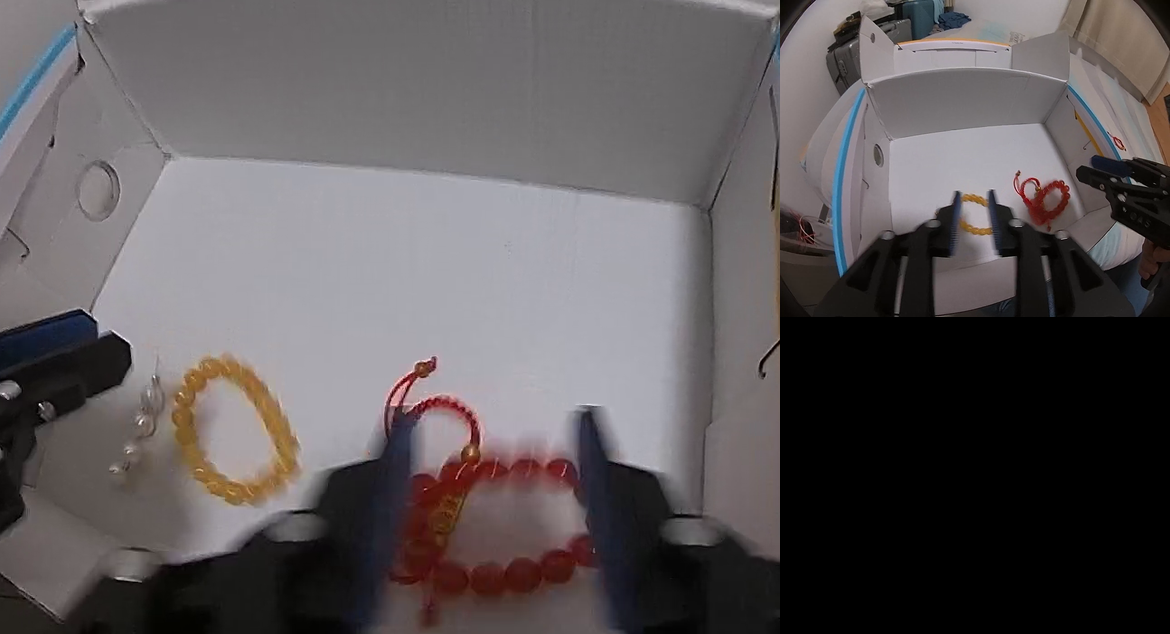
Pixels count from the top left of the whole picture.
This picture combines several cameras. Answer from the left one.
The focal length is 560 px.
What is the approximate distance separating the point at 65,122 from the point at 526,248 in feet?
0.825

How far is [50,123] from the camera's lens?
239 millimetres

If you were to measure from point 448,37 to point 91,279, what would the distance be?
0.771 ft

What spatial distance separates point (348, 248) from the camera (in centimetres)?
27.4

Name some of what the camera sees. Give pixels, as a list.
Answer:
- yellow bracelet (238, 495)
- red bead bracelet (512, 571)

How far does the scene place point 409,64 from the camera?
0.222 metres

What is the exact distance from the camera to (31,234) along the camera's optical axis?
24.4 centimetres

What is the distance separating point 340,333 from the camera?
254 mm

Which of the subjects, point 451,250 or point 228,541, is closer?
point 228,541

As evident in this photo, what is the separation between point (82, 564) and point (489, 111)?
29.6cm

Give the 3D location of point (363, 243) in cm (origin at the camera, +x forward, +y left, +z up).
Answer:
(27.3, 1.3, 3.6)

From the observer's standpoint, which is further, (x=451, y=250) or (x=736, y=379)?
(x=451, y=250)

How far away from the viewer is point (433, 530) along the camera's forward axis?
0.203 metres

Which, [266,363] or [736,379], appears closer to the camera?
[736,379]

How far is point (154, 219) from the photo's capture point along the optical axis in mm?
316

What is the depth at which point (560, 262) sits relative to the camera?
24.6 cm

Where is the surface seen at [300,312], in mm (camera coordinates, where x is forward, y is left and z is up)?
(264, 43, 2)

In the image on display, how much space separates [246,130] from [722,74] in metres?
0.241
